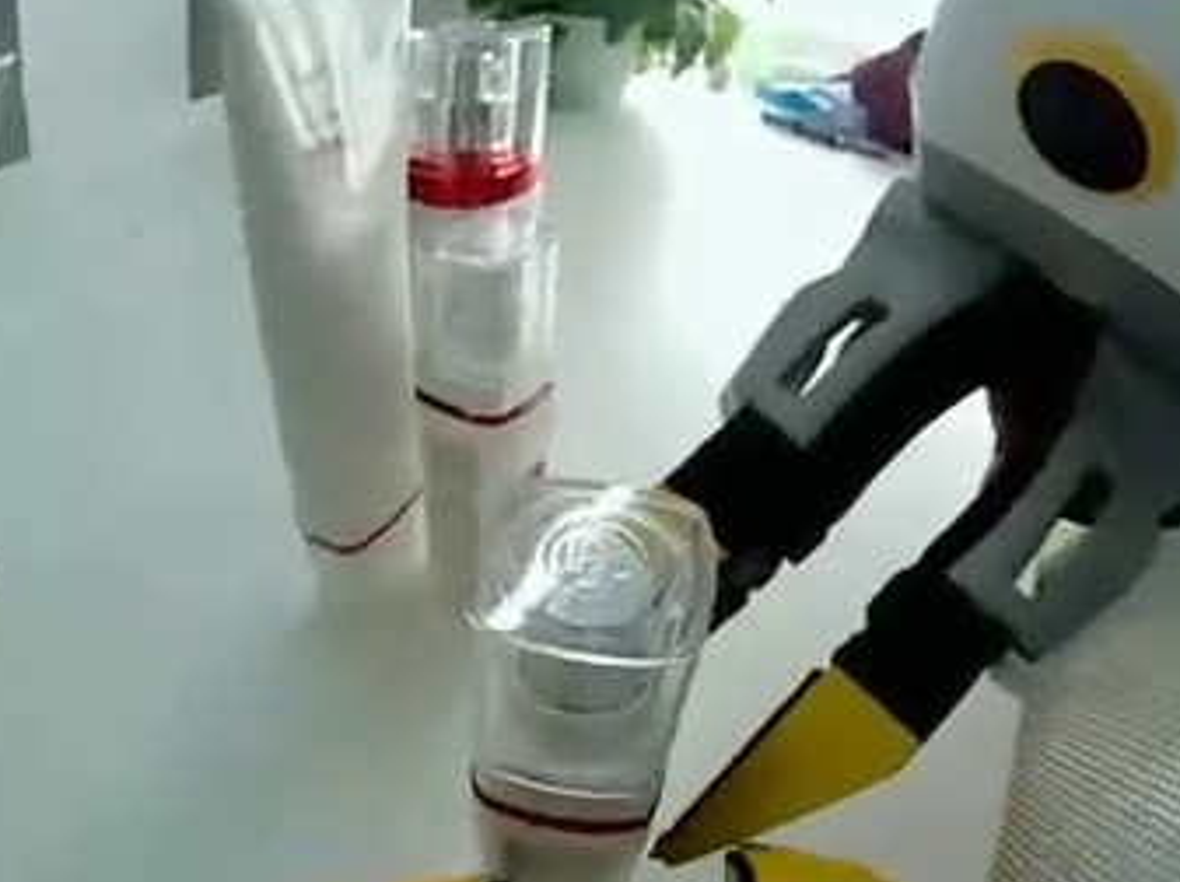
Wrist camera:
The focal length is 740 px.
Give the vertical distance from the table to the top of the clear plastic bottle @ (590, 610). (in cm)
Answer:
~11.7 cm.
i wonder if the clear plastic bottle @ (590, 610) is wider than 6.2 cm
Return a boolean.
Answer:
False
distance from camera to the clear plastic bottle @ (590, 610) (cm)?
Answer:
~9.3 cm.
